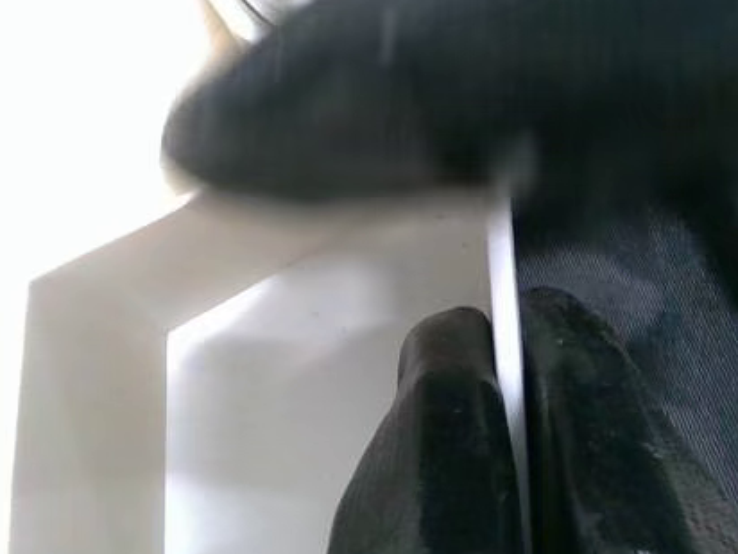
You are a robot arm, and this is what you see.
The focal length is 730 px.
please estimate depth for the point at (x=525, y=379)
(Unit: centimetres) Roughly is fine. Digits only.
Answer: 7
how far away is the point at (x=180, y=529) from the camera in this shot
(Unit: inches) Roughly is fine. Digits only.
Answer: 5
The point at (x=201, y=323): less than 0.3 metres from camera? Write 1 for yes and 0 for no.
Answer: 1
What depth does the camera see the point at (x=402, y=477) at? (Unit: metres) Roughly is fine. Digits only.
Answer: 0.06
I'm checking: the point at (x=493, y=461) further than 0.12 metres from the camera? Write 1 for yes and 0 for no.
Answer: 0
